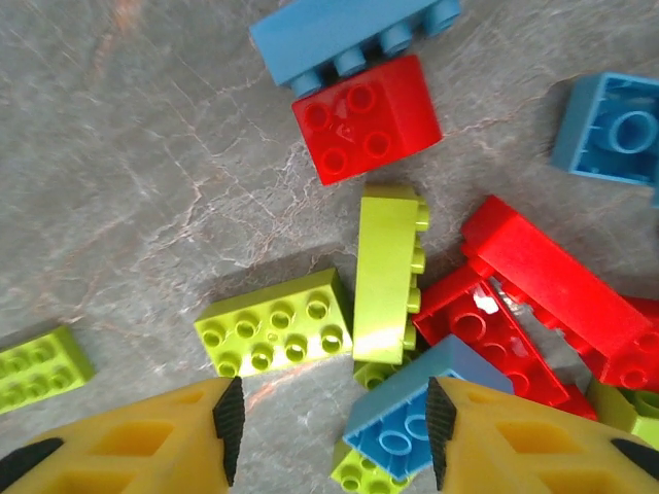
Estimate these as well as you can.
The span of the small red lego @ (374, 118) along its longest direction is 4.7 cm.
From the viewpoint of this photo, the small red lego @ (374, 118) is 13.9 cm away.
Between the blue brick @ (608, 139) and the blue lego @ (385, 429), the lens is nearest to the blue brick.
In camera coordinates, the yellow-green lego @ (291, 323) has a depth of 16.6 cm.
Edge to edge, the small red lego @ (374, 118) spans 3.1 cm.
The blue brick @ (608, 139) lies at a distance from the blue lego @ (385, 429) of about 13.2 cm.
